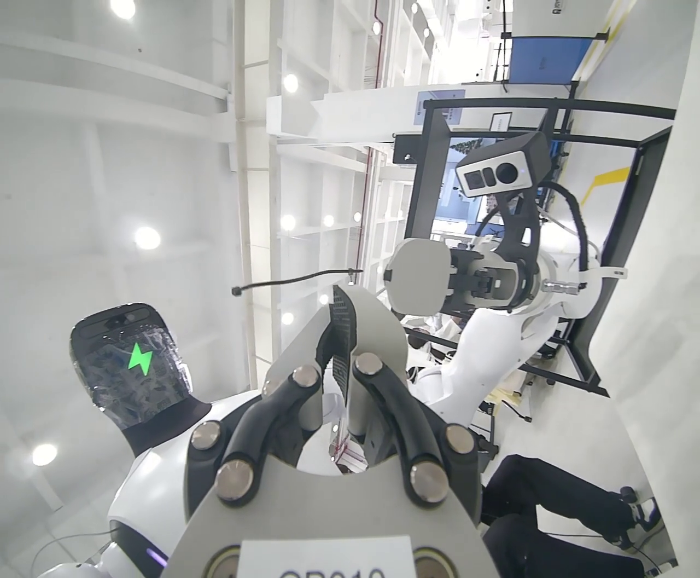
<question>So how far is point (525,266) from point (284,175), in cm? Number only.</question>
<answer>370.7</answer>
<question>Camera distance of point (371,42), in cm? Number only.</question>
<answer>409.4</answer>
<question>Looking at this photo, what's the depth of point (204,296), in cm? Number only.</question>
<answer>342.2</answer>
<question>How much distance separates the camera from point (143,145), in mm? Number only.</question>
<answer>2534</answer>
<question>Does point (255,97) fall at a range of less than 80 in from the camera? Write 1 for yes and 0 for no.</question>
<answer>0</answer>
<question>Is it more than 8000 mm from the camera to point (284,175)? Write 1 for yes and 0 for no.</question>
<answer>0</answer>
